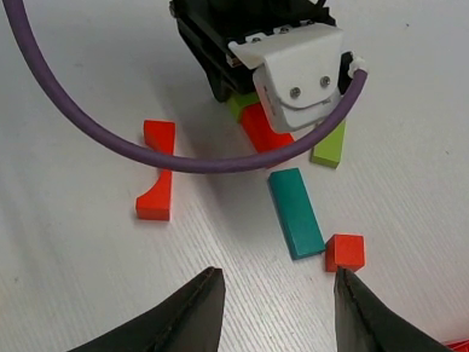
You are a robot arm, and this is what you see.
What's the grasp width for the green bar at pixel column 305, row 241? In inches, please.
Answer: About 1.1 in.
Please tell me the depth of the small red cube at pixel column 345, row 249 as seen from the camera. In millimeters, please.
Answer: About 373 mm.
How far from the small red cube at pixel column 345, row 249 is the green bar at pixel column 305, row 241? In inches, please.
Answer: About 1.3 in.
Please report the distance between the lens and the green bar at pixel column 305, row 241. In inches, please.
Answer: About 15.1 in.
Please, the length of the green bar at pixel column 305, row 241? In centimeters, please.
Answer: About 7.5 cm.
